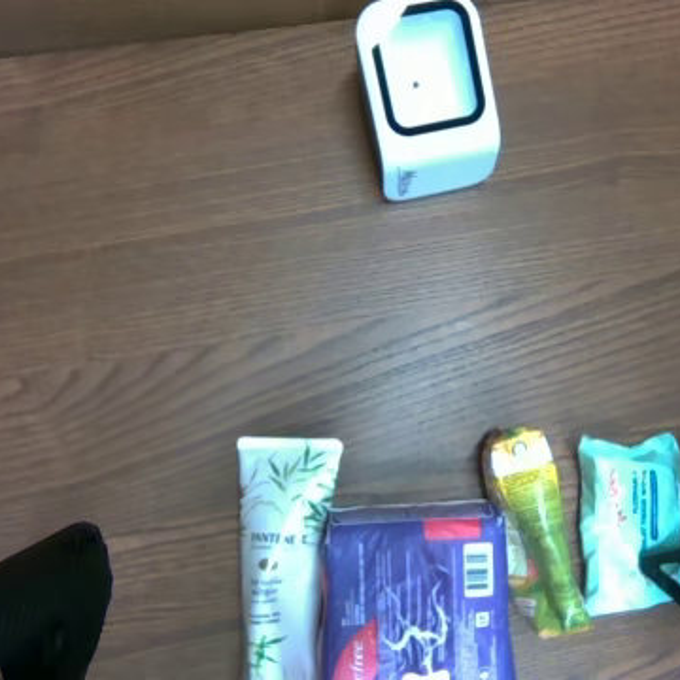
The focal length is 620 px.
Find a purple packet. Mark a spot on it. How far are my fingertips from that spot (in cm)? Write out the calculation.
Where the fingertips would meet: pixel (413, 557), depth ≈ 9.5 cm
Purple packet: pixel (414, 556), depth ≈ 39.2 cm
Forward = object depth - fingertip depth = 39.2 - 9.5 = 29.7 cm
Right of the fingertips ≈ -0.3 cm
Down from the fingertips ≈ 10.5 cm
Distance = √(forward² + right² + down²) = √(29.7² + (-0.3)² + 10.5²) = 31.5 cm
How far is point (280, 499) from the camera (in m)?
0.417
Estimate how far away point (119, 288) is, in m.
0.458
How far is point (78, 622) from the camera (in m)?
0.088
